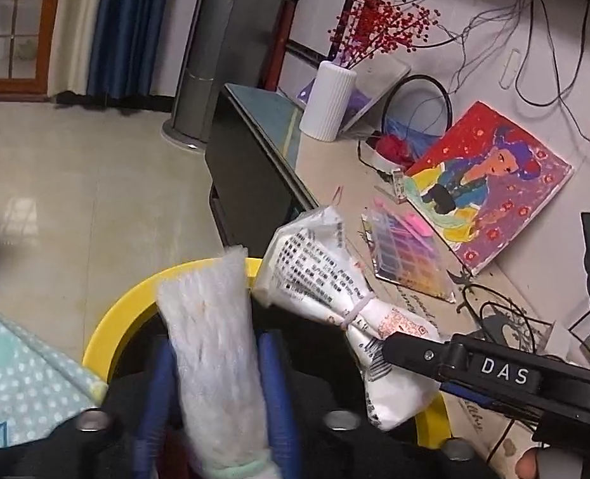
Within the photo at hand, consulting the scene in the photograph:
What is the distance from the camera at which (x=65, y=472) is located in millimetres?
51

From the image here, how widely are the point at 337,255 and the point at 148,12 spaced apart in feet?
6.030

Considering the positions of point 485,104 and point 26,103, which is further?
point 26,103

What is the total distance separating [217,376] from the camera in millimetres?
104

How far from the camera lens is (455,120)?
2.824 ft

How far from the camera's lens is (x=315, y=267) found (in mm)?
264

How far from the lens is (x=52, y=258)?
0.903 m

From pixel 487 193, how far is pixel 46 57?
2.128 metres

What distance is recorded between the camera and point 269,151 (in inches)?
33.18

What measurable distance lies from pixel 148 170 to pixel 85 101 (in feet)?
2.502

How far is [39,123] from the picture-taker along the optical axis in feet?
4.857

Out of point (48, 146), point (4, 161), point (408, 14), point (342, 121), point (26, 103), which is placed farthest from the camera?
point (26, 103)

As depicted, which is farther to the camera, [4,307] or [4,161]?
[4,161]

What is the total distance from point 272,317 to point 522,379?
250mm

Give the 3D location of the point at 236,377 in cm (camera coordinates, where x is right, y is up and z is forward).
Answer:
(-1.6, -4.0, 10.7)

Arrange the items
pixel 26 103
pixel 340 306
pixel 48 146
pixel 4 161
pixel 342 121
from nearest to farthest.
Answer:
pixel 340 306
pixel 342 121
pixel 4 161
pixel 48 146
pixel 26 103

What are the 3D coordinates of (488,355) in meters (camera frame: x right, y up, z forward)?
(0.083, -0.046, 0.144)

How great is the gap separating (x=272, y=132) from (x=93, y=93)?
1.254 meters

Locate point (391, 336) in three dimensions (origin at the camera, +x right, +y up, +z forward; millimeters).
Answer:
(58, -55, 220)

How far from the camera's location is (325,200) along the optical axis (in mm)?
692

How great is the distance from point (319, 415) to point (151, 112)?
2.128 m

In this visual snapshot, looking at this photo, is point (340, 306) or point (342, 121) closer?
point (340, 306)

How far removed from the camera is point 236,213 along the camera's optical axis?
101.8cm
